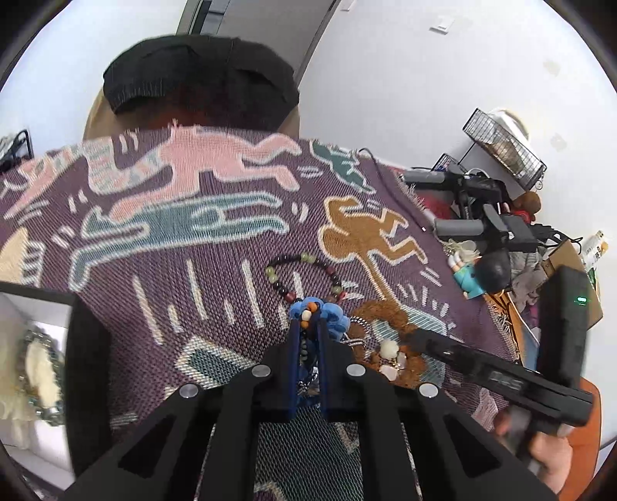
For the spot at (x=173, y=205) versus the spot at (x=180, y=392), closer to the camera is the spot at (x=180, y=392).
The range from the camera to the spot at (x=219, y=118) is 16.6 in.
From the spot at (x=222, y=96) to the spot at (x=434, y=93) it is 31.4 in.
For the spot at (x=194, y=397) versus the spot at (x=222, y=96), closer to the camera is the spot at (x=194, y=397).
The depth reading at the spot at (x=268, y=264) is 8.4 in.
